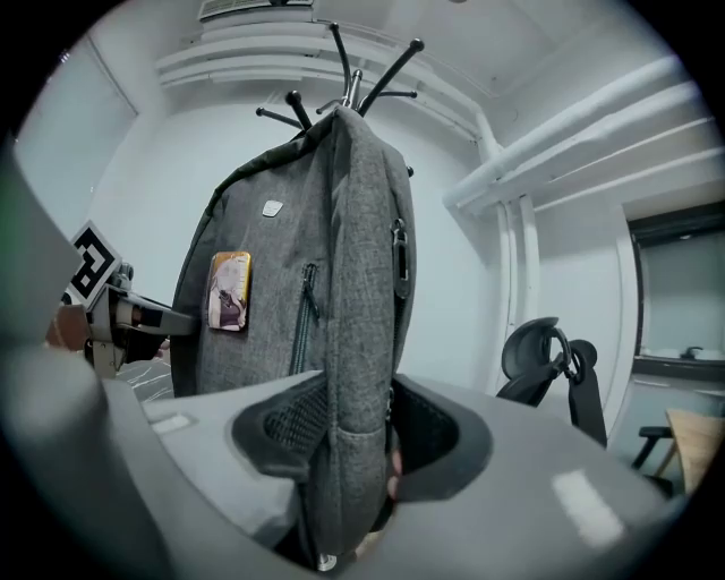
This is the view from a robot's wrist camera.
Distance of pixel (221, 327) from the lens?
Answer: 12.2 cm.
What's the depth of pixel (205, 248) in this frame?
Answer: 17.4 cm.
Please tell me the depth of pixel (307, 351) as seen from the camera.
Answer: 11.9 cm.
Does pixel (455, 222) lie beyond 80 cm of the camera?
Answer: Yes.
